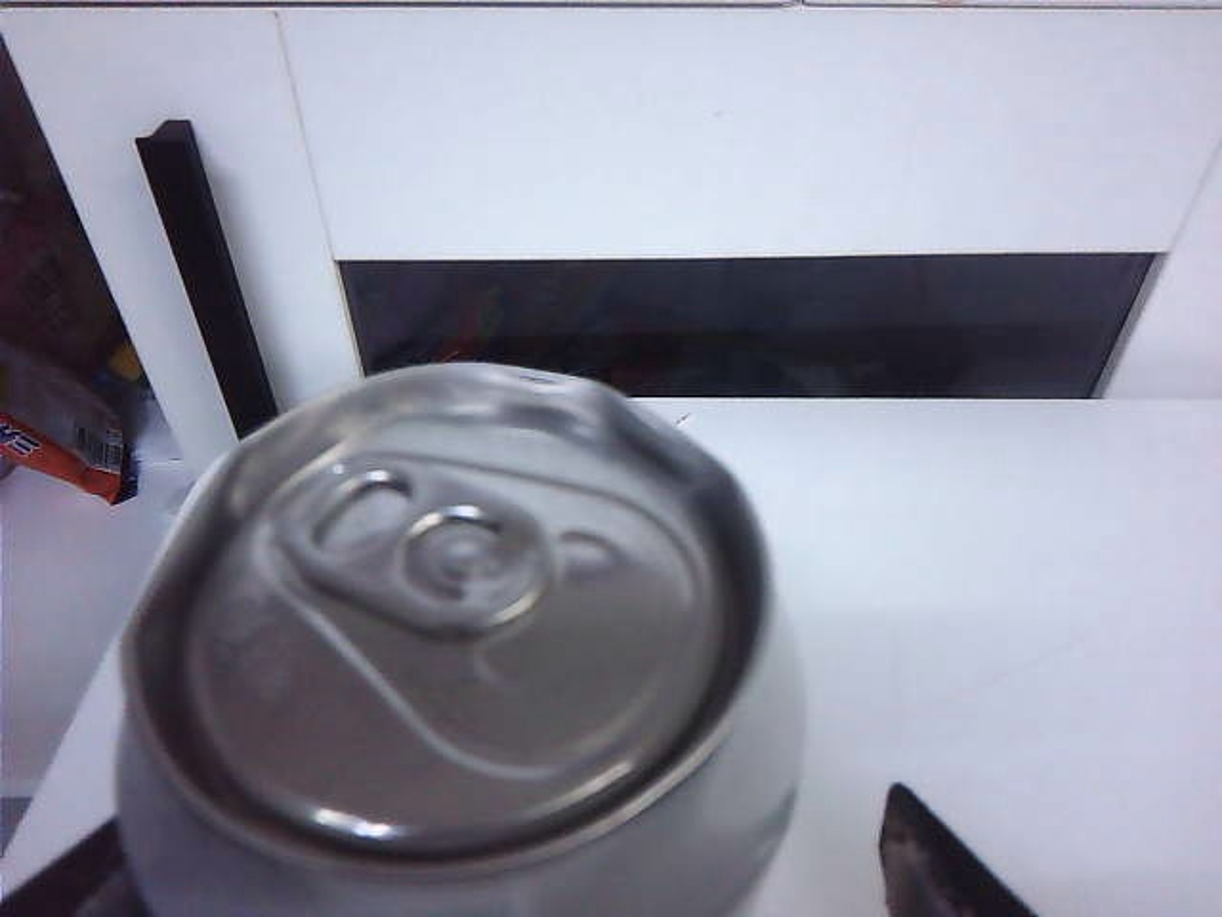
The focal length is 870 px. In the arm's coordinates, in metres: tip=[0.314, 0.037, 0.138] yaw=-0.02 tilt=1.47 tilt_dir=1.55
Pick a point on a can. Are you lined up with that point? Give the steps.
Can: at (461, 633)
Going straight down, the gripper lands: below the image
Offset right in the image: about -0.034 m
Offset up in the image: about 0.086 m
Image right, in the arm's axes = (cos(yaw), sin(yaw)) = (cos(-0.02), sin(-0.02)) = (1.000, -0.020)
Image up, in the arm's axes = (-sin(yaw), cos(yaw)) = (0.020, 1.000)
Move = offset right * image right + offset up * image up = -0.034 * (1.000, -0.020) + 0.086 * (0.020, 1.000) = (-0.032, 0.087) m
New position = tip + move = (0.314, 0.037) + (-0.032, 0.087) = (0.282, 0.124) m
Length of the move = sqrt((-0.032)^2 + 0.087^2) = 0.093 m
Lined up (within 0.02 m)? 0.093 >= 0.02, so no
